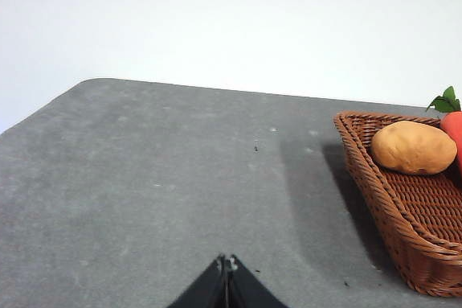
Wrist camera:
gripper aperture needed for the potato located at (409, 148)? 60mm
